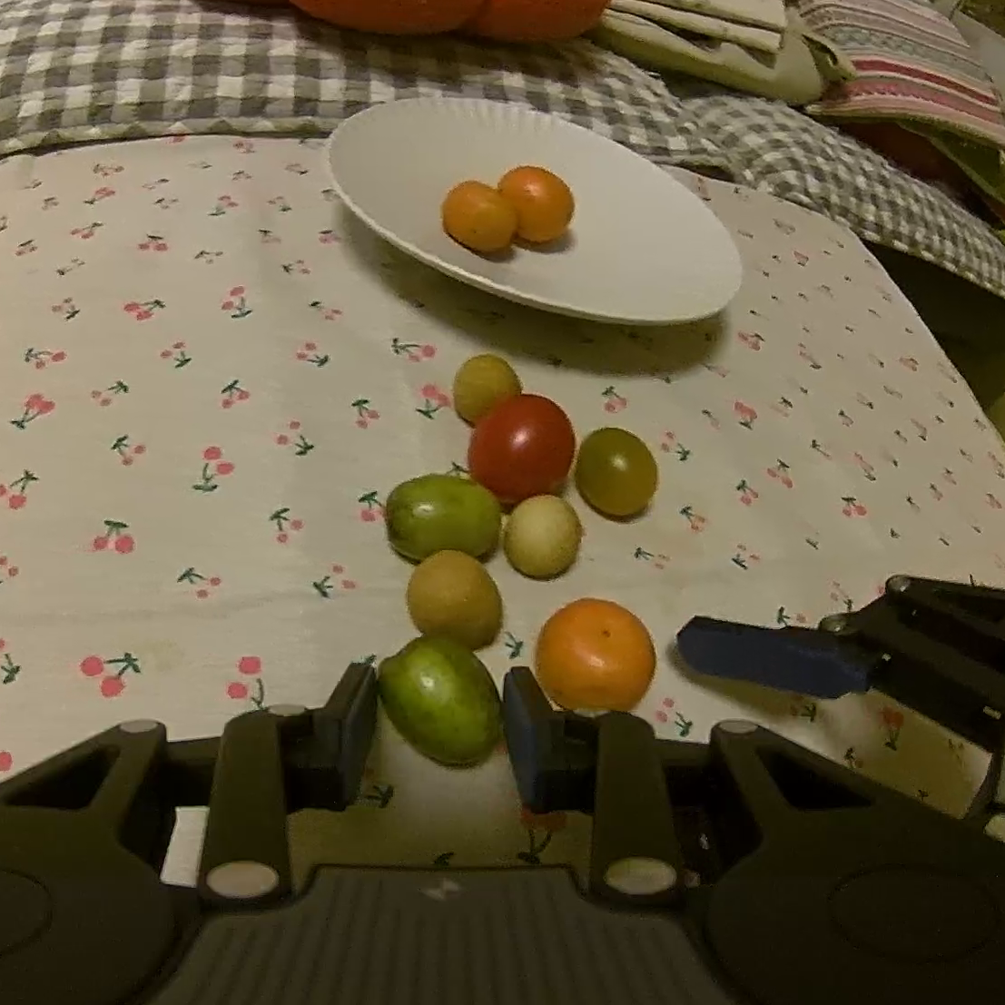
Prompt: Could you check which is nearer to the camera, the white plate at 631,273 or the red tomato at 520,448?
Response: the red tomato

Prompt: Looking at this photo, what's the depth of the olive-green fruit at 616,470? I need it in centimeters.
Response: 23.4 centimeters

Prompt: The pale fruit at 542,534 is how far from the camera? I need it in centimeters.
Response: 21.3 centimeters

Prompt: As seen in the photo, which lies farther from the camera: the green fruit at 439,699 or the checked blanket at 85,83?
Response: the checked blanket

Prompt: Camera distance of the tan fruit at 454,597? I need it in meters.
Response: 0.188 meters

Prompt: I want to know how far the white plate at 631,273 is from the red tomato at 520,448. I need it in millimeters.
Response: 162 millimeters

